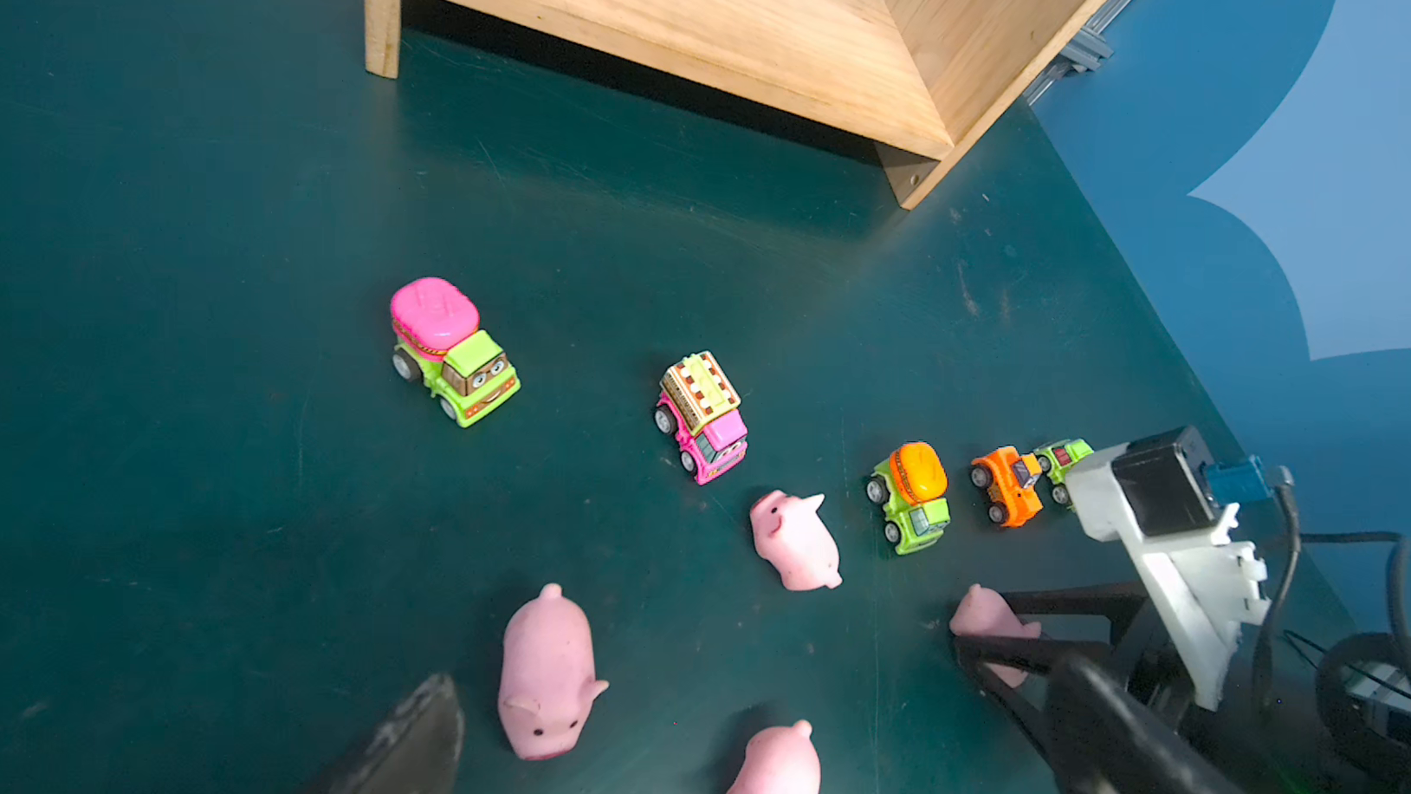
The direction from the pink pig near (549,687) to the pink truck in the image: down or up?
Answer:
up
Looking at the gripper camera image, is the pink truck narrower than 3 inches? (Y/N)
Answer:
Y
